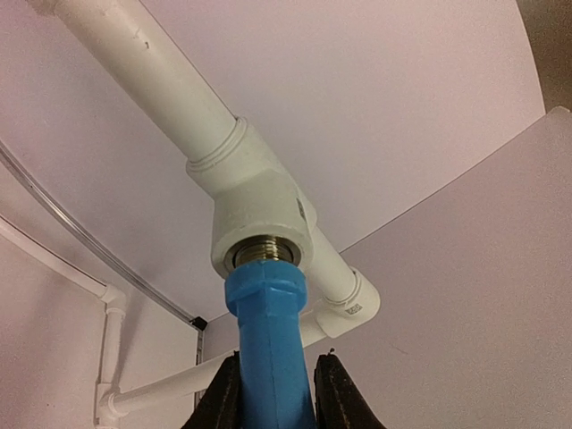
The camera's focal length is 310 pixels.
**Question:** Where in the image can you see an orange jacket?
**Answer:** I don't see the orange jacket anywhere in the frame.

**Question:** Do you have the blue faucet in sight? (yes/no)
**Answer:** Yes.

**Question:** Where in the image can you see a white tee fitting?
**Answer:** (258, 214)

